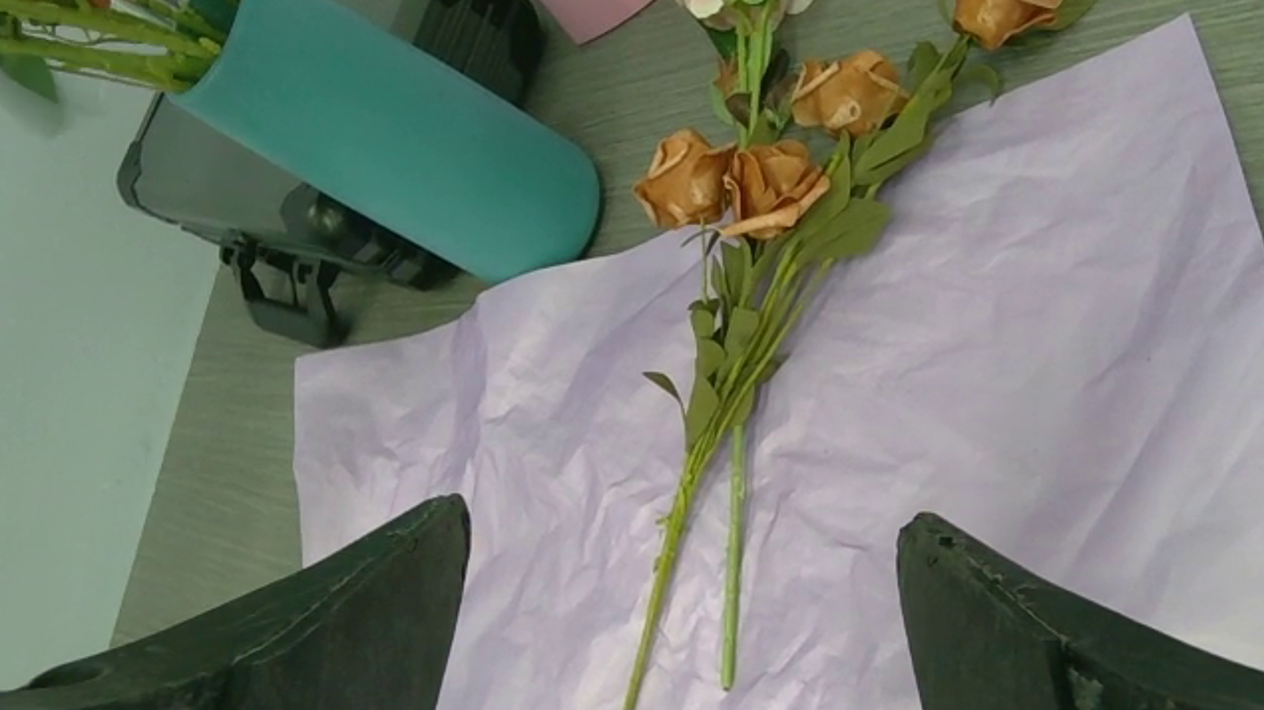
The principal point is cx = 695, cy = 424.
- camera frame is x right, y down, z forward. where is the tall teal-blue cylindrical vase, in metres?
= (-0.160, -0.145, 0.393)
